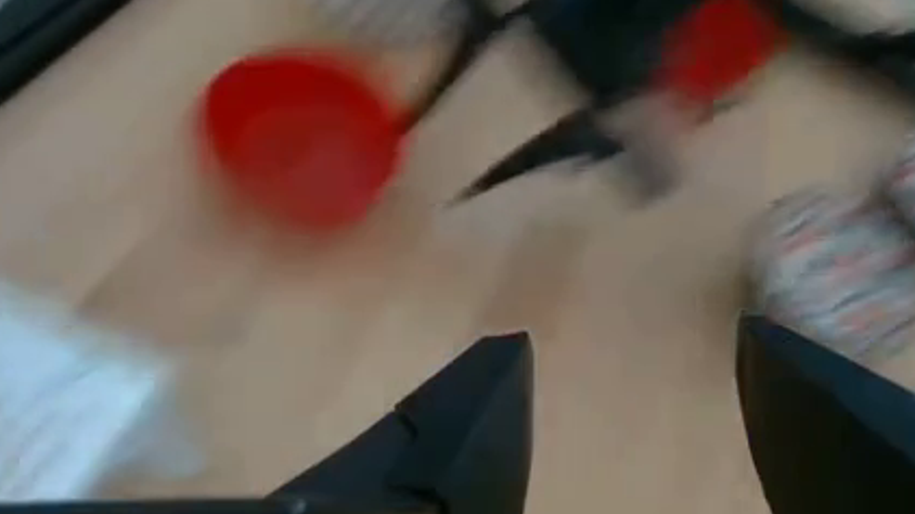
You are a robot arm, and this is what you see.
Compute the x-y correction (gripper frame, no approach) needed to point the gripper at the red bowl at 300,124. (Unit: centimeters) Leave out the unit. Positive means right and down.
-18.3, 4.2
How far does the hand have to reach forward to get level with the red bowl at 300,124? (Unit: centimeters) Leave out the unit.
35.3
